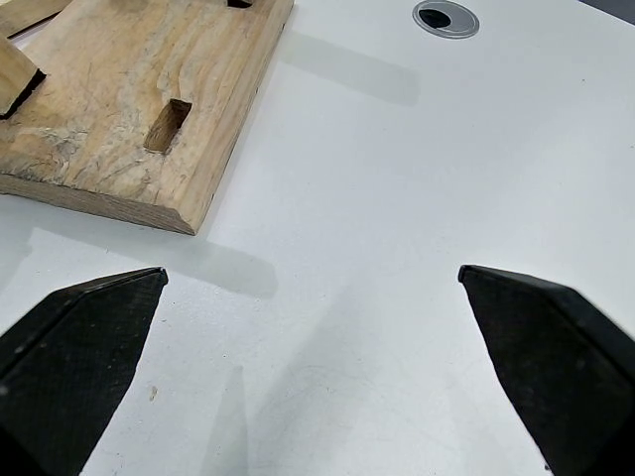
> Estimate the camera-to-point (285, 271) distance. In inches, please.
6.2
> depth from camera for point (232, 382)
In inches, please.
5.3
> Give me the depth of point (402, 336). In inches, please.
5.8
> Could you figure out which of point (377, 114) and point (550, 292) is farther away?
point (377, 114)
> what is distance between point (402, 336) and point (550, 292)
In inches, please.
3.5
